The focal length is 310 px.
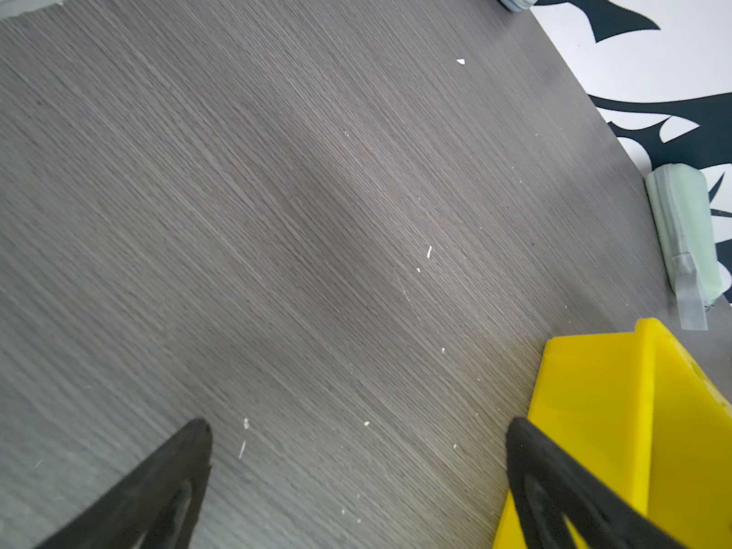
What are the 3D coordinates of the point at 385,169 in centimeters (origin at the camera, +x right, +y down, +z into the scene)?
(1.4, -7.3, 22.8)

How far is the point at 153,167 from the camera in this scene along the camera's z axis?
0.152m

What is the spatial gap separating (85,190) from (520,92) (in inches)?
15.85

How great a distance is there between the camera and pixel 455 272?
0.240 metres

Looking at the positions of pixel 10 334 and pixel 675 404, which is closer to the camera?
pixel 10 334

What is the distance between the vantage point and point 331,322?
0.182m

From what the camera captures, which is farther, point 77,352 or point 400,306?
point 400,306

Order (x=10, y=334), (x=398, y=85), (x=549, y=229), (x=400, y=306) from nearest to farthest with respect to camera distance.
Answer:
1. (x=10, y=334)
2. (x=400, y=306)
3. (x=398, y=85)
4. (x=549, y=229)

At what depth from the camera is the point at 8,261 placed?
0.118 metres

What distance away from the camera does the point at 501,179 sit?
0.296m

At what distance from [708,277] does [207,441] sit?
55.5 centimetres

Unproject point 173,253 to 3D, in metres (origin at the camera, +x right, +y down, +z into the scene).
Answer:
(-0.097, -0.010, 0.148)

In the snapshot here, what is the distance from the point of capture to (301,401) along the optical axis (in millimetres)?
164

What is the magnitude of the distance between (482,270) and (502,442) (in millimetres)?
119

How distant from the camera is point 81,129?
5.51 inches

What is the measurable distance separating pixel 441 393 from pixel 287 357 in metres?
0.108

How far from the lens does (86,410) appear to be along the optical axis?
121 millimetres

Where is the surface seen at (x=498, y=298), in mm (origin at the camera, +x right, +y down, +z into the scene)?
(107, 18, 258)

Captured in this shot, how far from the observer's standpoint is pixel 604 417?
19.9 cm

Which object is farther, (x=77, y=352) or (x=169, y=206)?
(x=169, y=206)

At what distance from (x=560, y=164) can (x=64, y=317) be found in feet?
1.439

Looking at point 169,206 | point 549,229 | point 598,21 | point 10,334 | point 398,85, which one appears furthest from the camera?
point 598,21

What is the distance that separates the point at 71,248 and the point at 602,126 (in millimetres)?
583
